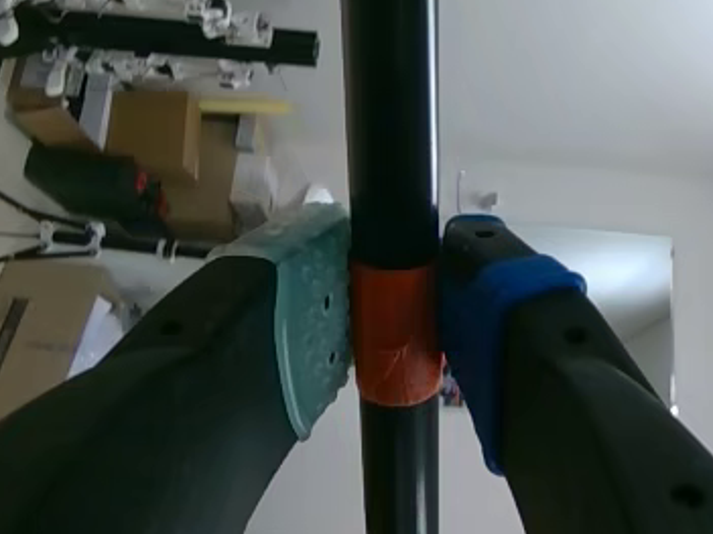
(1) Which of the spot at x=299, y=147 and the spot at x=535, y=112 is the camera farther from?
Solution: The spot at x=299, y=147
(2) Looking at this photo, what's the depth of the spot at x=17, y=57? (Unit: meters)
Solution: 1.98m
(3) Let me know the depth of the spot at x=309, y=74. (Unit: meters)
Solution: 2.23m
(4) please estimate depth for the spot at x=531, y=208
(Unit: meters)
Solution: 2.55m
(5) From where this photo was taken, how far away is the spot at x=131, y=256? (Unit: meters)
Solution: 2.24m
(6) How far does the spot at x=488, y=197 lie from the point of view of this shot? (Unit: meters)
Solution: 2.57m
